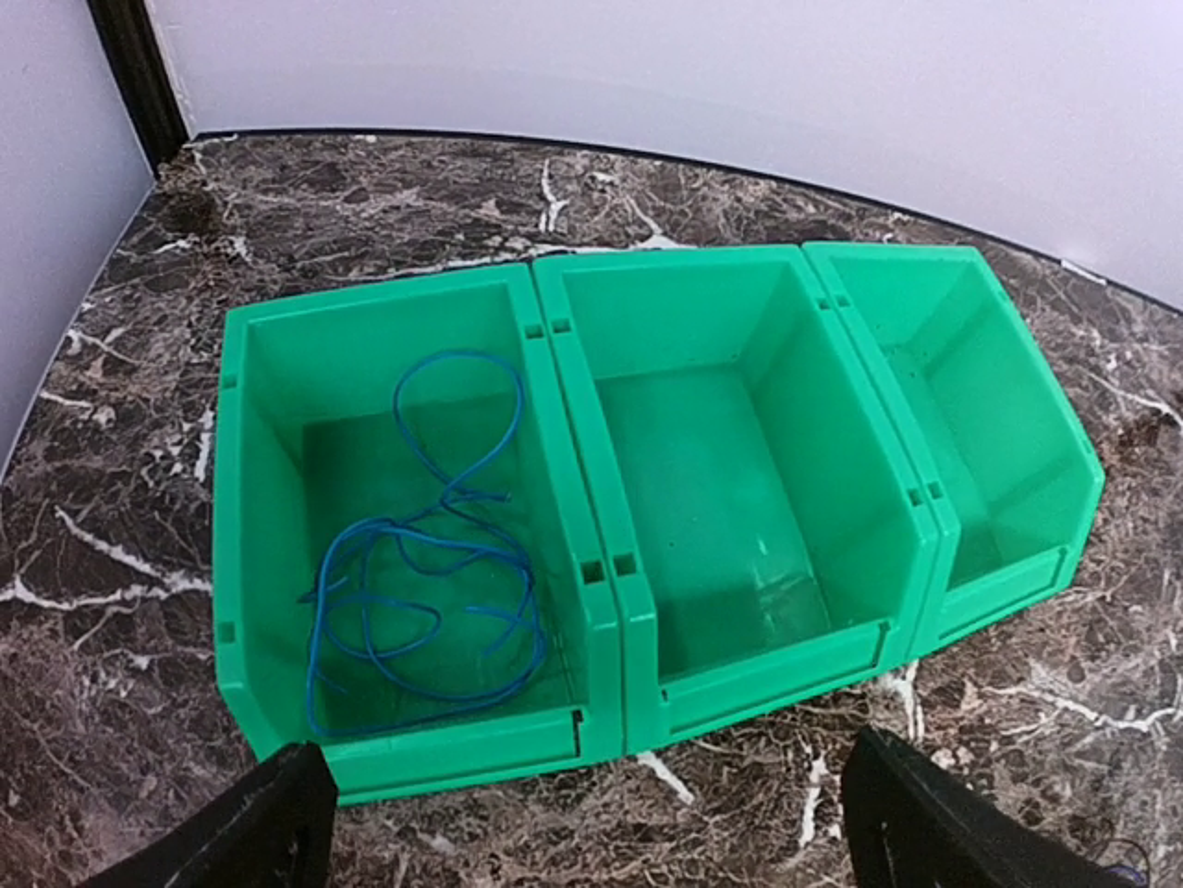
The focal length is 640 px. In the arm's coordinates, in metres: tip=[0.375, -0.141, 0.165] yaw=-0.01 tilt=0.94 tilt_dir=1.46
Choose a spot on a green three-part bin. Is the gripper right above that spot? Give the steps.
Green three-part bin: at (790, 467)
Going straight down, the gripper lands at: (541, 779)
Offset right in the image ≈ 0.114 m
Offset up in the image ≈ 0.131 m
Image right, in the arm's axes = (cos(yaw), sin(yaw)) = (cos(-0.01), sin(-0.01)) = (1.000, -0.010)
Image up, in the arm's axes = (-sin(yaw), cos(yaw)) = (0.010, 1.000)
Move = offset right · image right + offset up · image up = 0.114 · (1.000, -0.010) + 0.131 · (0.010, 1.000) = (0.115, 0.130) m
Goal = tip + move = (0.375, -0.141) + (0.115, 0.130) = (0.490, -0.011) m
Length of the move = √(0.115² + 0.130²) = 0.174 m
Lined up (within 0.02 m)? 0.174 ≥ 0.02, so no
